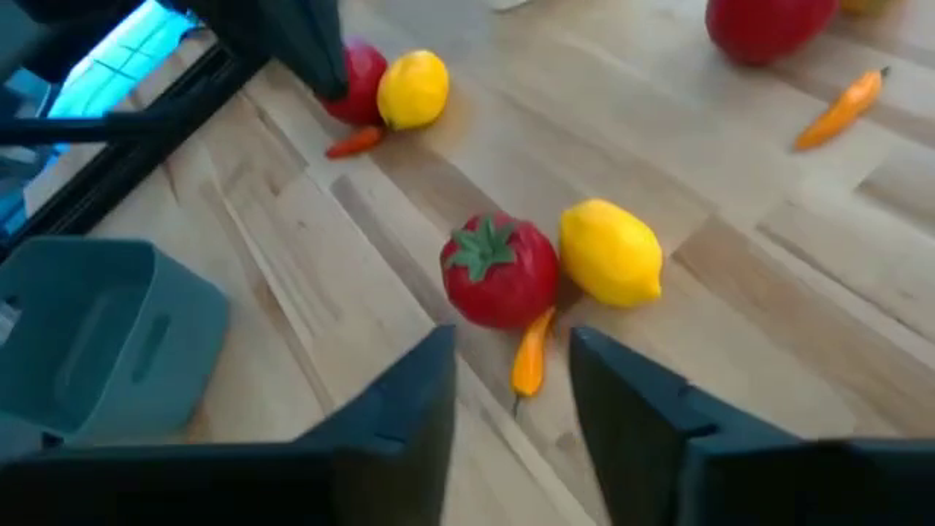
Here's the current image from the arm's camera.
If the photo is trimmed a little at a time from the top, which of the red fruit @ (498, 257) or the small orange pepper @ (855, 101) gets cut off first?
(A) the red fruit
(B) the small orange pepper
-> (B)
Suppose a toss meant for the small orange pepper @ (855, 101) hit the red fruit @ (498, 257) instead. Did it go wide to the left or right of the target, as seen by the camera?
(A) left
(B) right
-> (A)
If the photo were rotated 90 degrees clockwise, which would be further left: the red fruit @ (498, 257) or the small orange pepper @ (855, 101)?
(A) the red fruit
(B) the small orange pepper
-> (A)
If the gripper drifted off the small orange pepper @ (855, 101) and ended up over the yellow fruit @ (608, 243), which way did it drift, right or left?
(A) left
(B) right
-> (A)
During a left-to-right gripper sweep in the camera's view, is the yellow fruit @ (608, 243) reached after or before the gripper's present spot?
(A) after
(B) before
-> (A)
